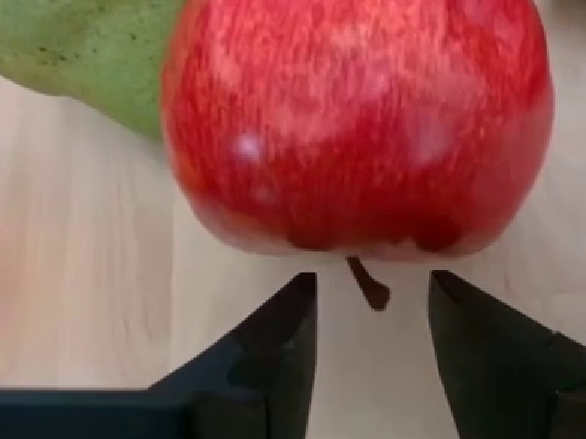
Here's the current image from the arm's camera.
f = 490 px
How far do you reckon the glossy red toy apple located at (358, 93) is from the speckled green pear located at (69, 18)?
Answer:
about 9.1 cm
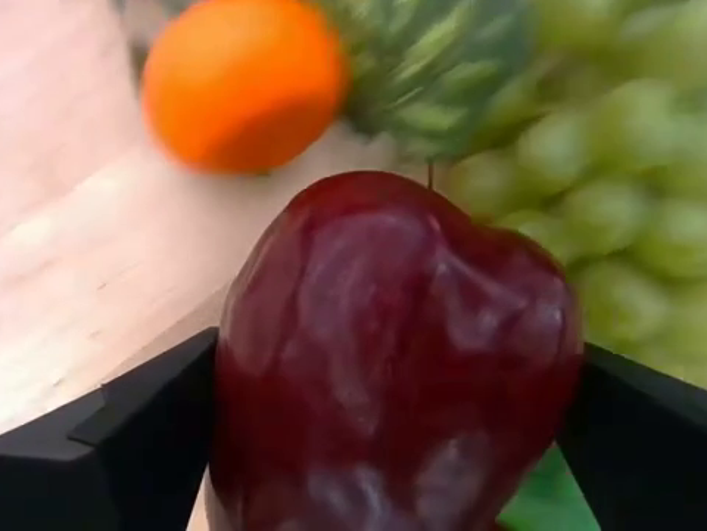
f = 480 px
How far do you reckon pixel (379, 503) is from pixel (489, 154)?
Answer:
about 8.6 cm
